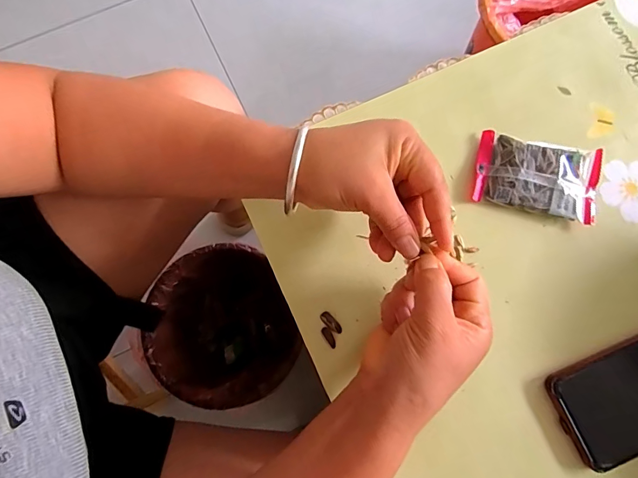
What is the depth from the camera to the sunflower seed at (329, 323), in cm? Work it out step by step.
Edge pixels: (322, 312), (341, 333)
Actual span parallel to the image plane ~ 2.3 cm
Apparent span = sqrt((341 - 322)**2 + (333 - 312)**2) = 28 px
Focal length ~ 390 px
Distance = focal length * actual span / apparent span = 390 * 2.3 / 28 = 32.0 cm
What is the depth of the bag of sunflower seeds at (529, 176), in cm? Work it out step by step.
Edge pixels: (474, 164), (598, 185)
Actual span parallel to the image plane ~ 11.0 cm
Apparent span = sqrt((598 - 474)**2 + (185 - 164)**2) = 126 px
Distance = focal length * actual span / apparent span = 390 * 11.0 / 126 = 34.0 cm
